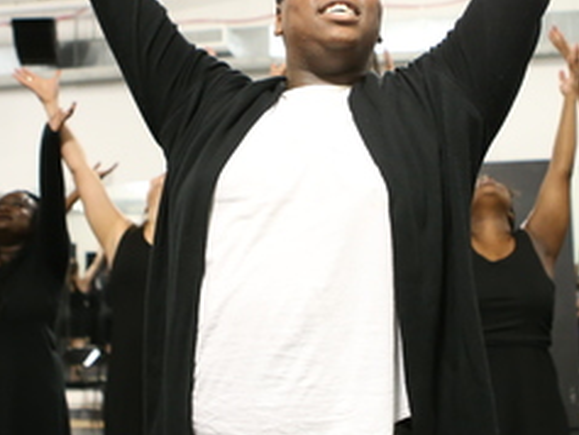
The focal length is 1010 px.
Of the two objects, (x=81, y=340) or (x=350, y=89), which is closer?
(x=350, y=89)

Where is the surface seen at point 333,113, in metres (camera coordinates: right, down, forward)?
(0.06, -0.13, 1.26)

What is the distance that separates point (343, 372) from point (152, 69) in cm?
52

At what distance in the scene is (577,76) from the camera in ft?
8.38

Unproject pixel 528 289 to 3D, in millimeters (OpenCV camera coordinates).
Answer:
(618, 185, 2598)

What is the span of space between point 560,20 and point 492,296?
630 cm

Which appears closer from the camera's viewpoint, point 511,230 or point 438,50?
point 438,50

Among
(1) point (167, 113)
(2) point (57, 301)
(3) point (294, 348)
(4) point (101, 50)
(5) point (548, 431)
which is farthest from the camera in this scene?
(4) point (101, 50)

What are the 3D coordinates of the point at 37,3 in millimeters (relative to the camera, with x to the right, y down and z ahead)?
(-1993, -1697, 7974)

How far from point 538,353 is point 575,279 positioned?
18.5 feet

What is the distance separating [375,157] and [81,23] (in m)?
8.95

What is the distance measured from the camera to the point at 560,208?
2.75 m

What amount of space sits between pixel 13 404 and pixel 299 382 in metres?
1.98

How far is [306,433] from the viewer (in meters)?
1.13

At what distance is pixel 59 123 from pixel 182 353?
158 centimetres

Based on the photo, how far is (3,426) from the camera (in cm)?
291

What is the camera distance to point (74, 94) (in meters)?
9.98

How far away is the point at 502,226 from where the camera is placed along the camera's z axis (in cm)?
275

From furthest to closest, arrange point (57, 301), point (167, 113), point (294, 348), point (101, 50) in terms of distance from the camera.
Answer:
point (101, 50) > point (57, 301) > point (167, 113) > point (294, 348)

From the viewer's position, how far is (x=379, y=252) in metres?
1.17

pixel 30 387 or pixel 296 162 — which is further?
pixel 30 387

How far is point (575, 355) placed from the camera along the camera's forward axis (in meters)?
7.72

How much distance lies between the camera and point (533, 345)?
2612mm
